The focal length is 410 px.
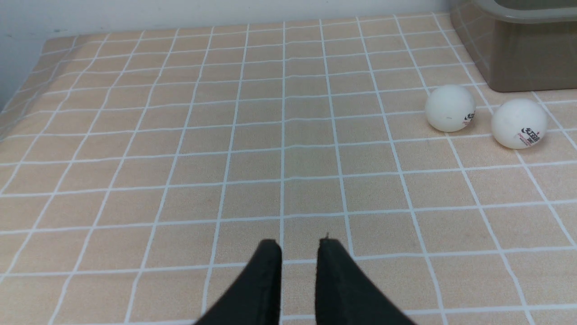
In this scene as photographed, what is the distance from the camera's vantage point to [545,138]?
0.343m

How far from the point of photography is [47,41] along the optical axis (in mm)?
562

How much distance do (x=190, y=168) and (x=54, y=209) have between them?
110 millimetres

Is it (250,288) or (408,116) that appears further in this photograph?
(408,116)

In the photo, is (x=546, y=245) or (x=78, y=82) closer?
(x=546, y=245)

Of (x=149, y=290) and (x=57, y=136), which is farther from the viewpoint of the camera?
(x=57, y=136)

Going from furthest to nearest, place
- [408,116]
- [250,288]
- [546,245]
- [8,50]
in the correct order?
[8,50], [408,116], [546,245], [250,288]

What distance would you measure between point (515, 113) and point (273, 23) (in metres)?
0.339

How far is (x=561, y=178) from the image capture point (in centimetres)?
31.0

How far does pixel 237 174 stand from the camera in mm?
340

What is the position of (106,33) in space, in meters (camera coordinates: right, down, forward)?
(-0.252, -0.185, 0.562)

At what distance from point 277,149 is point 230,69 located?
15.7 centimetres

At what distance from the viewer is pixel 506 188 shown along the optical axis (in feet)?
1.007

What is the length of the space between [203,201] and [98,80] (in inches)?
9.81

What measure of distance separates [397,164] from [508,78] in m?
0.145

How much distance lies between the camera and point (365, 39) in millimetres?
496

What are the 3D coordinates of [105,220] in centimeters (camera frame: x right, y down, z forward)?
(-14.2, 4.0, 31.4)

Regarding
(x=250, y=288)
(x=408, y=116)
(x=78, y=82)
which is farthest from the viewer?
(x=78, y=82)

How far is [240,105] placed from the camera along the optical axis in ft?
1.358

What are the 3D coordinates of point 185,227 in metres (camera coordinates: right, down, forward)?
(-0.078, 0.044, 0.303)

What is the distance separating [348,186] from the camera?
1.054 ft

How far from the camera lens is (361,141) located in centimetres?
35.9

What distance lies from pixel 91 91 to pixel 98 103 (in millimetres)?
28
